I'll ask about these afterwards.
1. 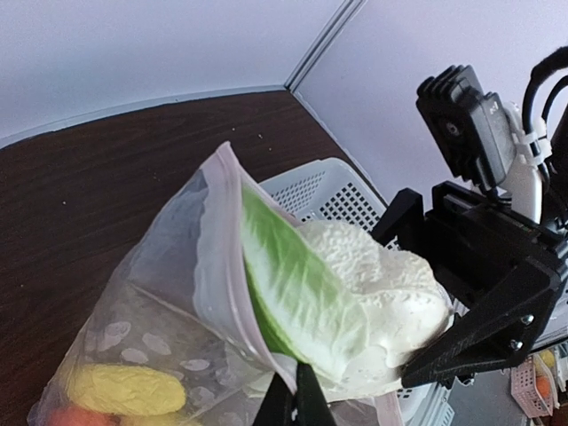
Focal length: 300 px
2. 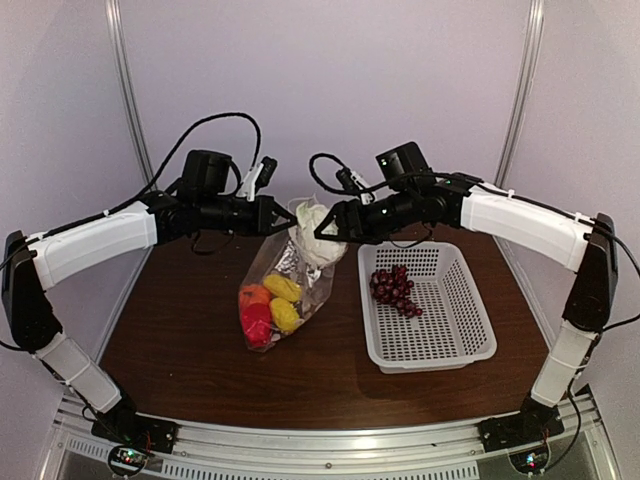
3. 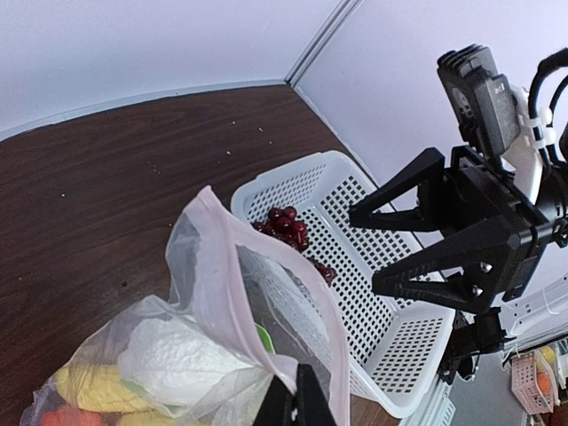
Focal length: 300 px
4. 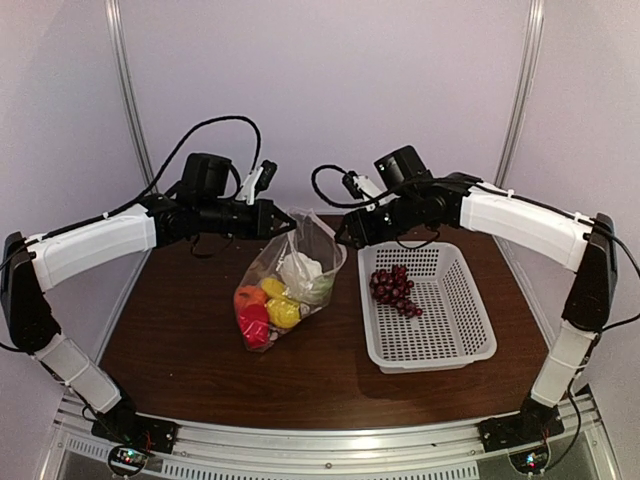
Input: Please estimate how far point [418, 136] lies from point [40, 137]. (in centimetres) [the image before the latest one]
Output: 75.1
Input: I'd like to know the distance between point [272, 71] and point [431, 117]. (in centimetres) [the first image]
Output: 66.8
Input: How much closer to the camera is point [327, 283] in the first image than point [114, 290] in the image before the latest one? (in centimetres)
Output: 20.1
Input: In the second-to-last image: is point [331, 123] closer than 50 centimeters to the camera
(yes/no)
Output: no
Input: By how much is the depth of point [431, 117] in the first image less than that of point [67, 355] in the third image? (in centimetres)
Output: 10.9
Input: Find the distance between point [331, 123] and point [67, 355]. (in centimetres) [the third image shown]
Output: 76.1
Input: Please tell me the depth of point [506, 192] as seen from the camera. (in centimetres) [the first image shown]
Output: 13.6
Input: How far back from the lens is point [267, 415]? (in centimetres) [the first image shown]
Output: 6.2
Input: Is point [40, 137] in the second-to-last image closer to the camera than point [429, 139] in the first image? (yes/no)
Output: yes
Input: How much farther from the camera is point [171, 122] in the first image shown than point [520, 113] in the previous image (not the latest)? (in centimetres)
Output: 36.3
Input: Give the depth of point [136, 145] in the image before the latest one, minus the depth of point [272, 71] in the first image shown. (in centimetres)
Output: -28.4
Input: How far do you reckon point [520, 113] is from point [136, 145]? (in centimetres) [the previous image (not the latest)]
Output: 46.4
